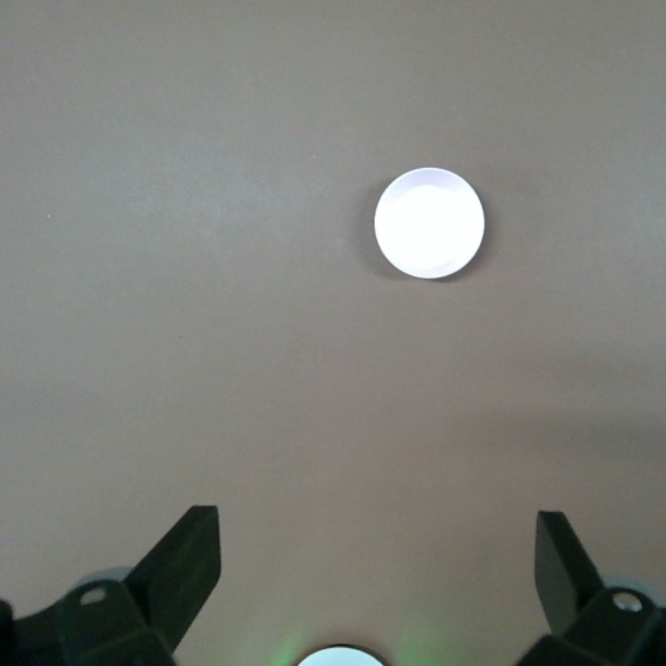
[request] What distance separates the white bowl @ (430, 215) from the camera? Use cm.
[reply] The white bowl @ (430, 215) sits about 62.5 cm away.
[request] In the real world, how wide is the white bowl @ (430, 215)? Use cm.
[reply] 12.2 cm or so.
